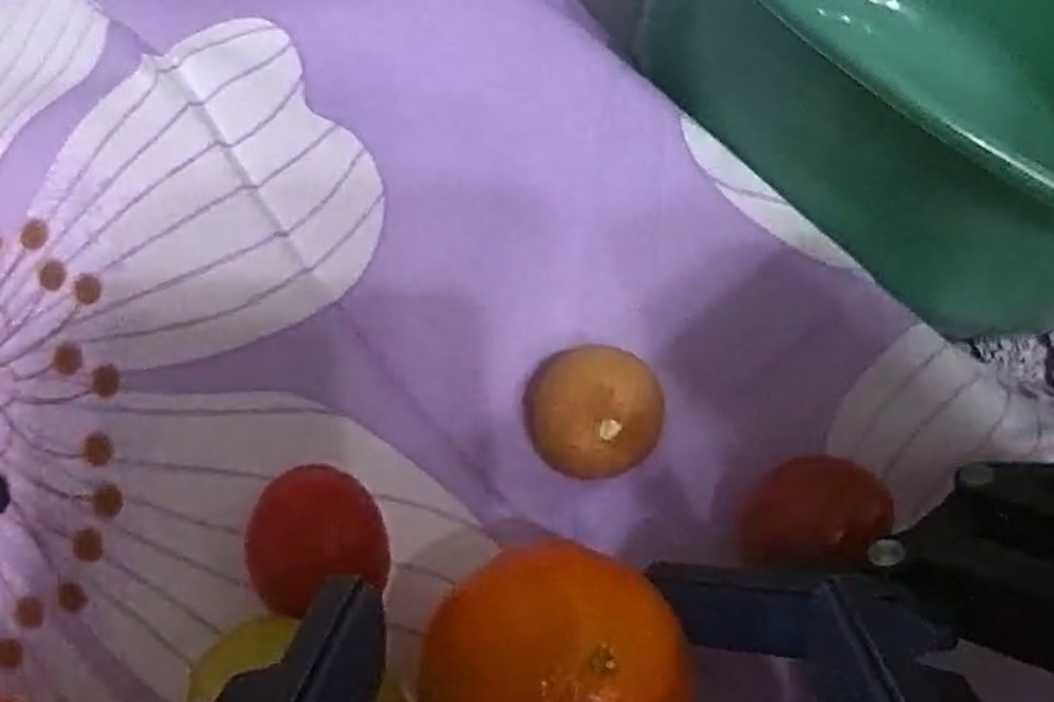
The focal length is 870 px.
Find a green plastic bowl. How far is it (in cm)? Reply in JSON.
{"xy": [876, 21], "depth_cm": 30.6}
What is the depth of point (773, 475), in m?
0.173
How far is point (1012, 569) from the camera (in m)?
0.133
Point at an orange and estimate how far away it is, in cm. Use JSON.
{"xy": [555, 667], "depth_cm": 12.0}
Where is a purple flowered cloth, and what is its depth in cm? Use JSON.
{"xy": [41, 153], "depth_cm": 14.7}
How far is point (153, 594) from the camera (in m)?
0.139
